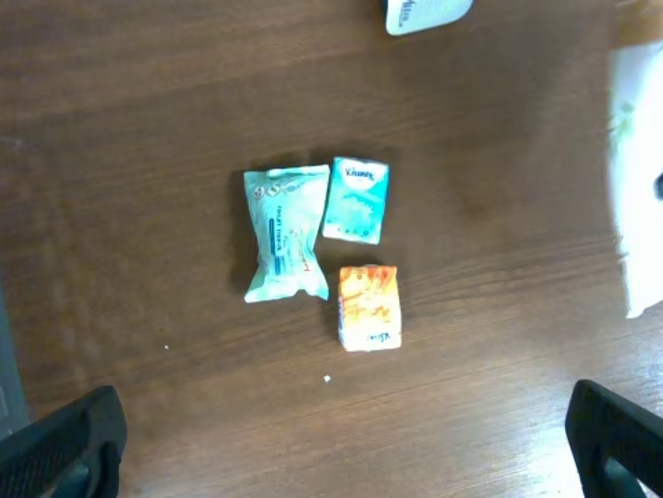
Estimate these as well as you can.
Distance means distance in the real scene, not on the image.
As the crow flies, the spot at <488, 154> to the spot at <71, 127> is 40.9 cm.
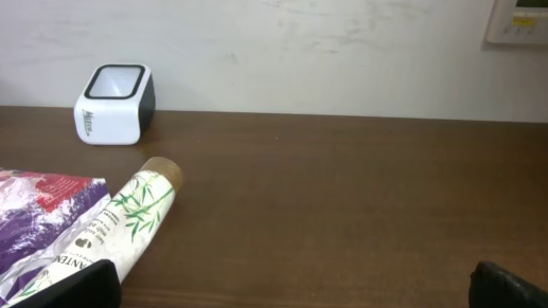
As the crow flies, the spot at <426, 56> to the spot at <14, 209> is 58.8 cm.
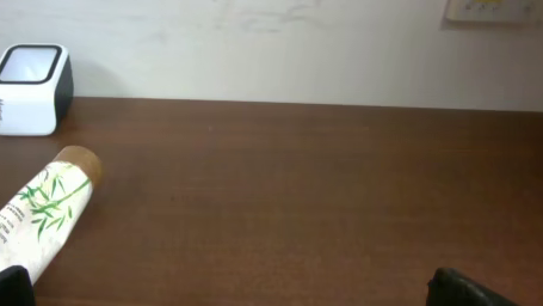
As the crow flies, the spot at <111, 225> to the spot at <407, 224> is 28.5 cm.
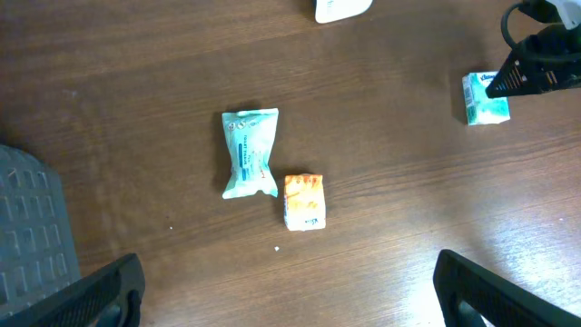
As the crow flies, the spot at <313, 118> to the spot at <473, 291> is 38.0 cm.
